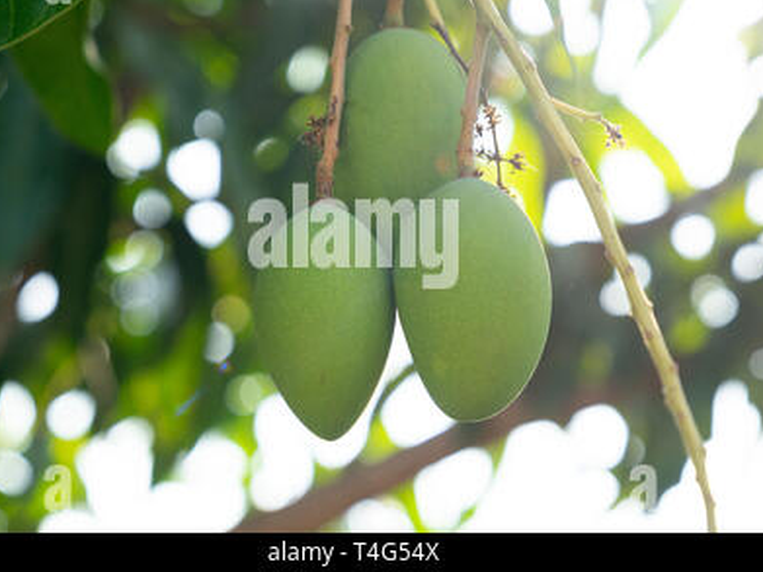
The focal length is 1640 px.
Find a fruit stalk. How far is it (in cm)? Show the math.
Position in the image: (473, 100)
Endpoints: (461, 176), (482, 22)
Apparent size = √((482 − 461)² + (176 − 22)²) = 155 px
Real size ≈ 6.9 cm
Distance from the camera = focal length × real size ÷ apparent size = 1640 × 6.9 ÷ 155 = 73.0 cm
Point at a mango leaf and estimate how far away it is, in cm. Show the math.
Position in the image: (77, 82)
Endpoints: (47, 28), (100, 153)
Apparent size = √((100 − 47)² + (153 − 28)²) = 136 px
Real size ≈ 8.0 cm
Distance from the camera = focal length × real size ÷ apparent size = 1640 × 8.0 ÷ 136 = 96.5 cm
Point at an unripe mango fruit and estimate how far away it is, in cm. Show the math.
Position in the image: (479, 307)
Endpoints: (465, 418), (494, 186)
Apparent size = √((494 − 465)² + (418 − 186)²) = 234 px
Real size ≈ 9.8 cm
Distance from the camera = focal length × real size ÷ apparent size = 1640 × 9.8 ÷ 234 = 68.7 cm
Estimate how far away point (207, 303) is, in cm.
135.5
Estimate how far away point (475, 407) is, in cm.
69.6
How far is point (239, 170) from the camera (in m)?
1.12
